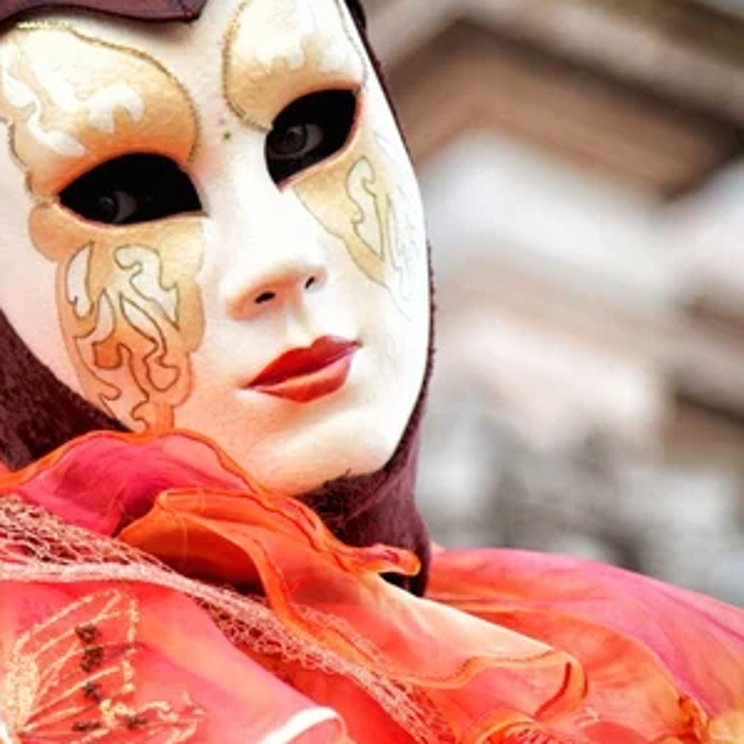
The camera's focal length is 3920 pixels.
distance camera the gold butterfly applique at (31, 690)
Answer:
4 feet.
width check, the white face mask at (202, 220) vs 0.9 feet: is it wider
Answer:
No.
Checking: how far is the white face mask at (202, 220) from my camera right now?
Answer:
5 feet.
